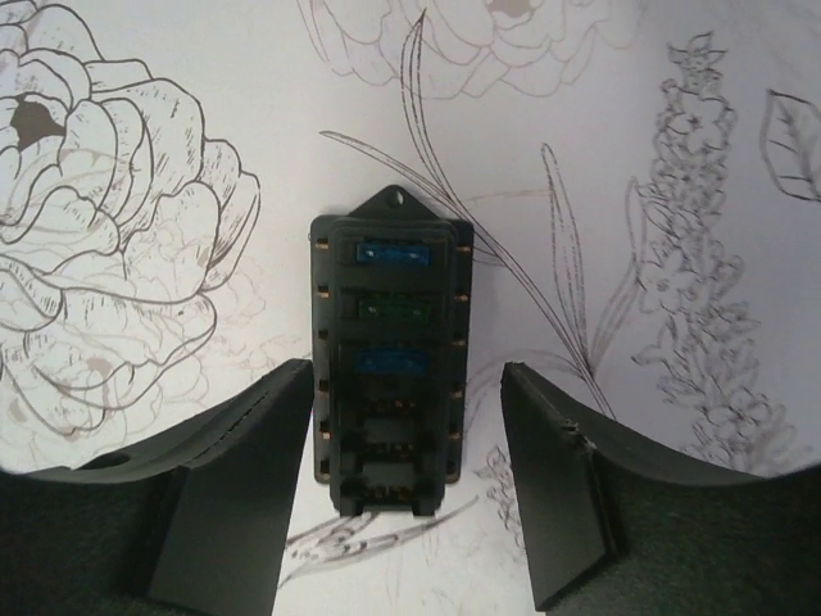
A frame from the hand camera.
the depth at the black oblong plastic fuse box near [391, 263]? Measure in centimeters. 14.7 cm
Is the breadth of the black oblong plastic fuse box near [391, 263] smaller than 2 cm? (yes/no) no
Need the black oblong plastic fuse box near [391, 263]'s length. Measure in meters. 0.105 m
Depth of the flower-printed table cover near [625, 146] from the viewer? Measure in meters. 0.166 m
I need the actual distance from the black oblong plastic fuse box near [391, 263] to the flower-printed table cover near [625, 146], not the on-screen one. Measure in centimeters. 8.8 cm
